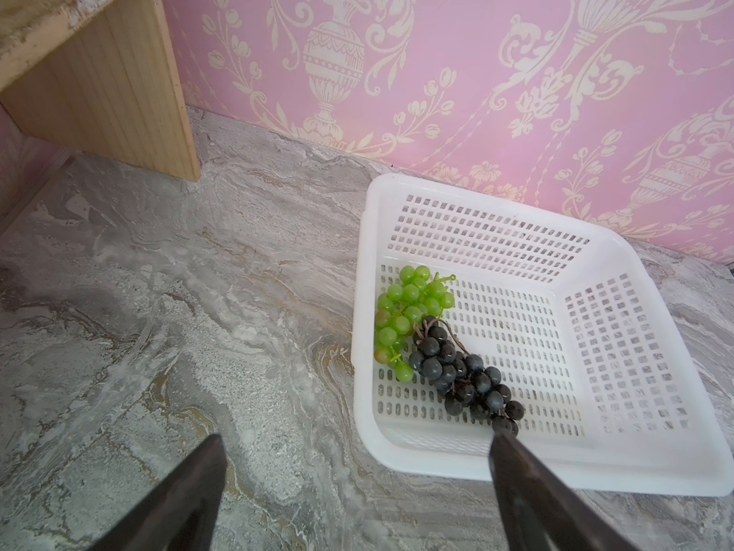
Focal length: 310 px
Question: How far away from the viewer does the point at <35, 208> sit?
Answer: approx. 32.2 centimeters

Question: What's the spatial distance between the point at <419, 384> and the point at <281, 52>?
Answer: approx. 42.9 centimeters

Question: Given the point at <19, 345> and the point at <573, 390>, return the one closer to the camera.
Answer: the point at <19, 345>

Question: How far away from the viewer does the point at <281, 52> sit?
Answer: approx. 40.3 centimeters

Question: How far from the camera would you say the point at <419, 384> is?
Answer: approx. 34.3 centimeters

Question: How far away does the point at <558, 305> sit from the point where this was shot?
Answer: approx. 44.9 centimeters

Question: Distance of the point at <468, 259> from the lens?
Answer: approx. 41.7 centimeters

